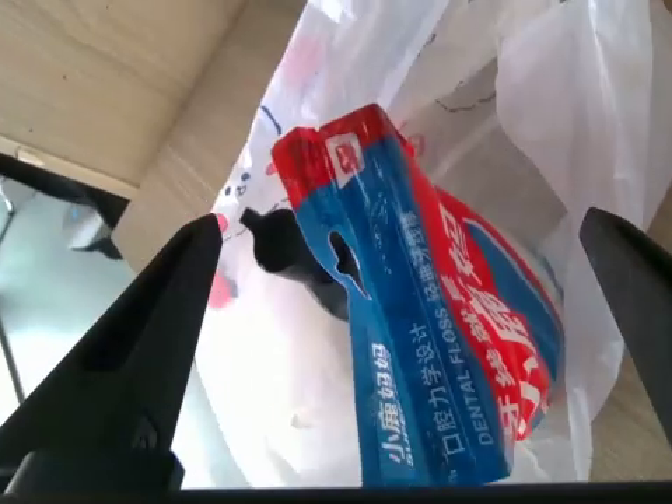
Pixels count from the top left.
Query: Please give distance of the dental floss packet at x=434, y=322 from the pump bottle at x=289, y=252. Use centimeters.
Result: 9.0 centimeters.
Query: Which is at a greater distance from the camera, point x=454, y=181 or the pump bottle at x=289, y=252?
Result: Point x=454, y=181.
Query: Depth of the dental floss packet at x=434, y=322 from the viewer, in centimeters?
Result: 14.2 centimeters.
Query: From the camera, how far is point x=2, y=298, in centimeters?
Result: 229.2 centimeters.
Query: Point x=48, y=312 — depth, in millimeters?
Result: 2014 millimeters.
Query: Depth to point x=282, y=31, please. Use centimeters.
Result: 45.2 centimeters.
